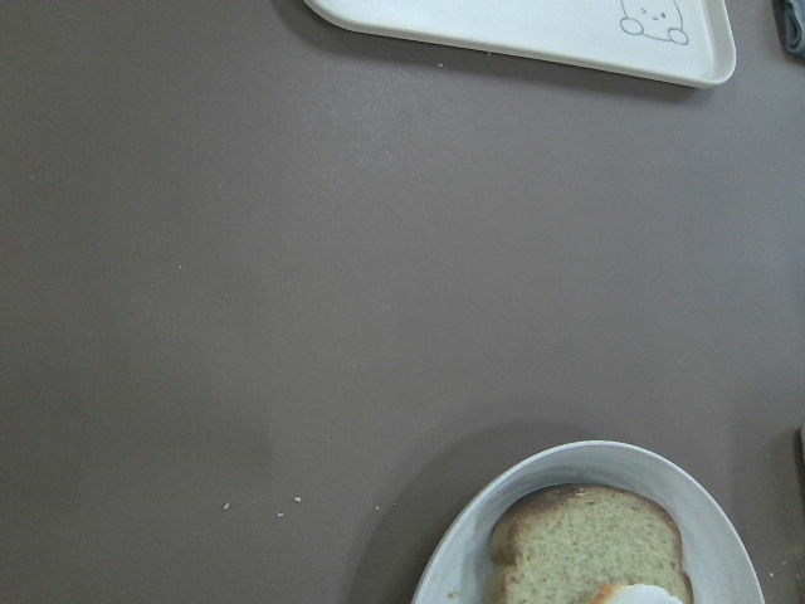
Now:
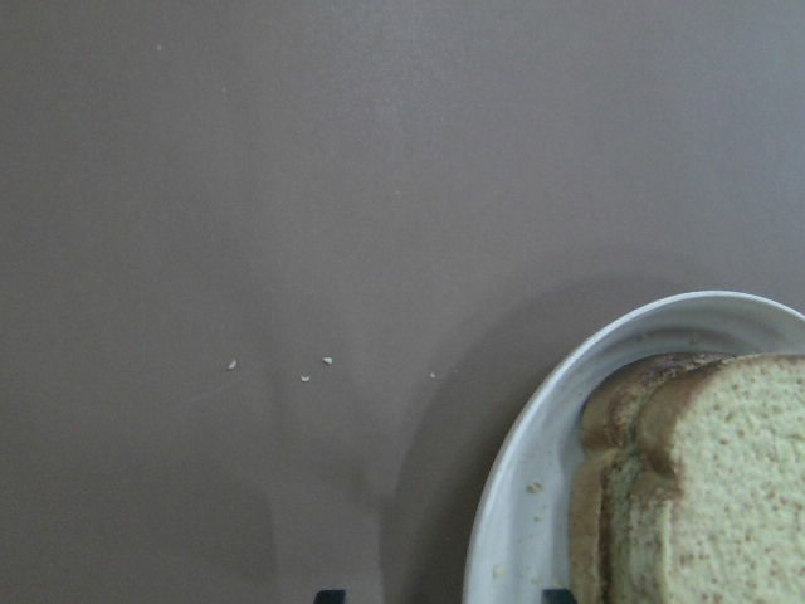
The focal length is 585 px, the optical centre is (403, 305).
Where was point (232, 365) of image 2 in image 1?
[225, 506]
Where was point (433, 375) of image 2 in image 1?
[377, 508]
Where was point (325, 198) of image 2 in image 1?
[298, 373]
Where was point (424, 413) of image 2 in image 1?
[370, 538]
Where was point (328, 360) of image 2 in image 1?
[298, 499]
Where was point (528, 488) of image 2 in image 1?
[449, 595]
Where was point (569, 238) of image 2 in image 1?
[485, 393]
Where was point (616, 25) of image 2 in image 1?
[523, 224]
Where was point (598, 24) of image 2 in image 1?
[509, 225]
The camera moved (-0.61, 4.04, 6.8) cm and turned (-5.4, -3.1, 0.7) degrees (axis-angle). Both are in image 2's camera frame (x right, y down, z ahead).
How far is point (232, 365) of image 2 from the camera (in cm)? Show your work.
Same point in image 1: (225, 506)
Lens distortion: small
With the camera's turn undone = (225, 506) rotated by (5.4, 3.1, -0.7) degrees = (265, 446)
Parallax in y = 446 - 365 = 81 px
Pixels from centre = 446 - 305 = 141 px
Depth = (focal length * move down - pixels from centre * move ahead) / parallax = (585 * 4.04 - 141 * 6.8) / 81 = (2363.4 - 958.8) / 81 = 1404.6 / 81 = 17.3 cm
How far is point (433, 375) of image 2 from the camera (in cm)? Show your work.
Same point in image 1: (377, 508)
Lens distortion: small
With the camera's turn undone = (377, 508) rotated by (5.4, 3.1, -0.7) degrees = (411, 448)
Parallax in y = 448 - 375 = 73 px
Pixels from centre = 448 - 305 = 143 px
Depth = (focal length * move down - pixels from centre * move ahead) / parallax = (585 * 4.04 - 143 * 6.8) / 73 = (2363.4 - 972.4) / 73 = 1391 / 73 = 19.1 cm
